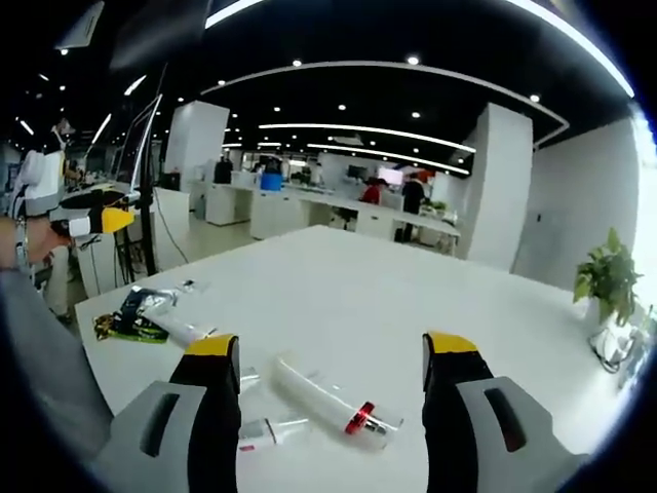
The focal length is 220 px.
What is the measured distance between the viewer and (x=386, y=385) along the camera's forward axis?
0.244 m

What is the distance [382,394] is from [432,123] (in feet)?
15.138

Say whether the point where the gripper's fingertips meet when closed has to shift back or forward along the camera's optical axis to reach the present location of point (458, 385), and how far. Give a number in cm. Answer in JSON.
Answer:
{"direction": "back", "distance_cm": 7.1}

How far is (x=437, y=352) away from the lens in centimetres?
8.1

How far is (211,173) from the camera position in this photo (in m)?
3.392

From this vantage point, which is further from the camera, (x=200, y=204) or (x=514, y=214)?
(x=200, y=204)

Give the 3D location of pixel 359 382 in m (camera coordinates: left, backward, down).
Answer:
(-0.040, -0.248, 0.190)

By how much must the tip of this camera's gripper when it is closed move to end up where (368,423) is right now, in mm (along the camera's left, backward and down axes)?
(-27, -33, 128)

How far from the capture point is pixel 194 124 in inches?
123.84

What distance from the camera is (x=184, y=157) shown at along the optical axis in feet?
10.553

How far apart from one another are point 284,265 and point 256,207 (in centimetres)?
257.5

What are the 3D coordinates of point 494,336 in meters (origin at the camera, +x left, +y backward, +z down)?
(-0.374, -0.355, 0.214)

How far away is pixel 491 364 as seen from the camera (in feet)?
0.889

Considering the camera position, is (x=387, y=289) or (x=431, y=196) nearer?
(x=387, y=289)

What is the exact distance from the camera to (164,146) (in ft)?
11.323

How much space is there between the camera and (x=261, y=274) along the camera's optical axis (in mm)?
518

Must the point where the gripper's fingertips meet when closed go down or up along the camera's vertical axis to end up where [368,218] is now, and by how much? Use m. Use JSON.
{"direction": "up", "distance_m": 0.329}

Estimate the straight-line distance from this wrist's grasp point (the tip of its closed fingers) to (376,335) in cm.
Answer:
26.6

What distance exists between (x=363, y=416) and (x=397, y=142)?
5438 mm

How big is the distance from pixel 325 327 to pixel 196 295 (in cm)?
26.6

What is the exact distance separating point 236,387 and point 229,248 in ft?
8.983

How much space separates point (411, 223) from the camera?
237.7 centimetres

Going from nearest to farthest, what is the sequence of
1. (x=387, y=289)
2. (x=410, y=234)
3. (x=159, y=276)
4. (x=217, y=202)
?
(x=159, y=276)
(x=387, y=289)
(x=217, y=202)
(x=410, y=234)

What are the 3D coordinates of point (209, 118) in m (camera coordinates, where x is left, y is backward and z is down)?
(2.452, -3.391, -2.530)

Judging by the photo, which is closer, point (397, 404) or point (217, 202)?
point (397, 404)

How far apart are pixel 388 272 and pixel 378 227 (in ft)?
5.759

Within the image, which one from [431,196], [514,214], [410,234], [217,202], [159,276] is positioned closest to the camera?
[159,276]
